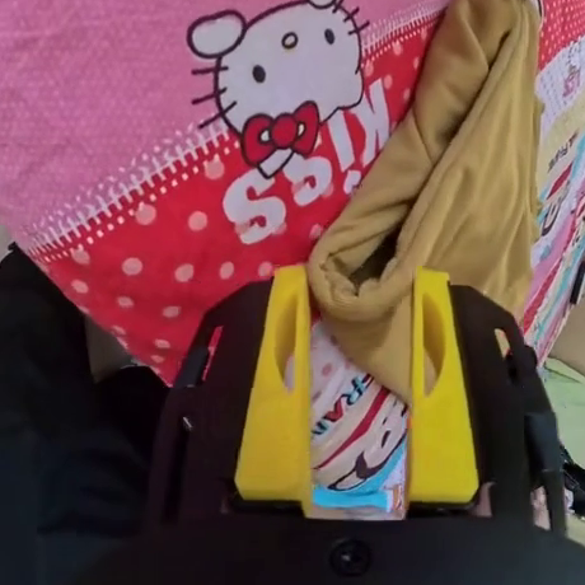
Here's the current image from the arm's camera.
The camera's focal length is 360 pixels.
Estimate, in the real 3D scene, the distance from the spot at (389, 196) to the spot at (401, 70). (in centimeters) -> around 7.7cm
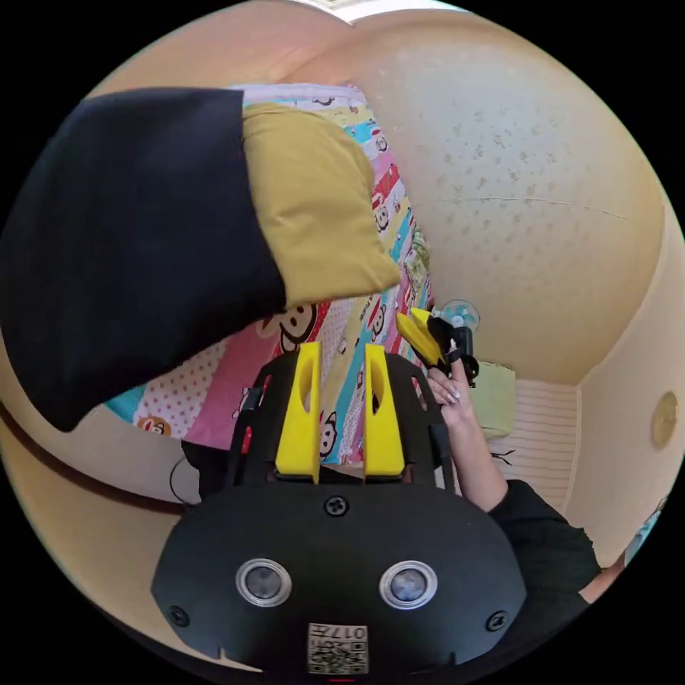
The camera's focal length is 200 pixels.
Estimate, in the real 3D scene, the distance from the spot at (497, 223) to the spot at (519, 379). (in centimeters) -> around 233.5cm
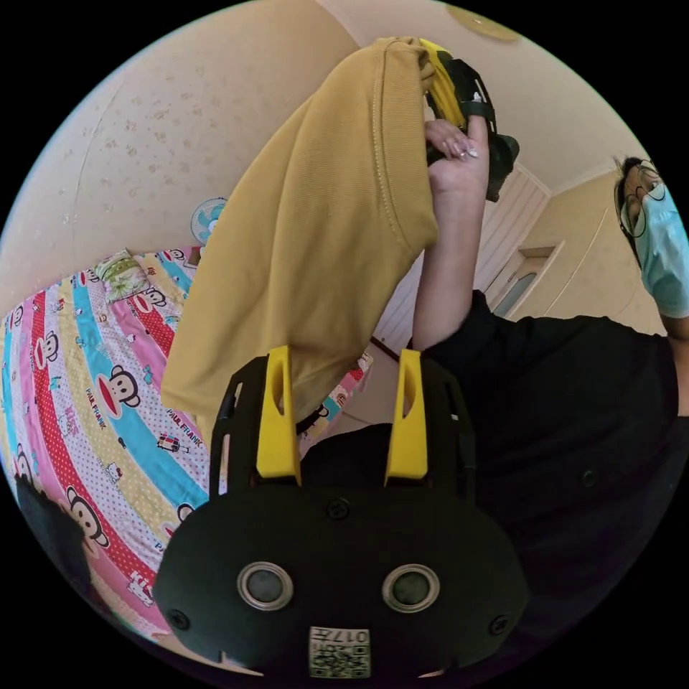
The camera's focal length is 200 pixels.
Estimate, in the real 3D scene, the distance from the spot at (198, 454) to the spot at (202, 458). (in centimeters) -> around 1.7cm
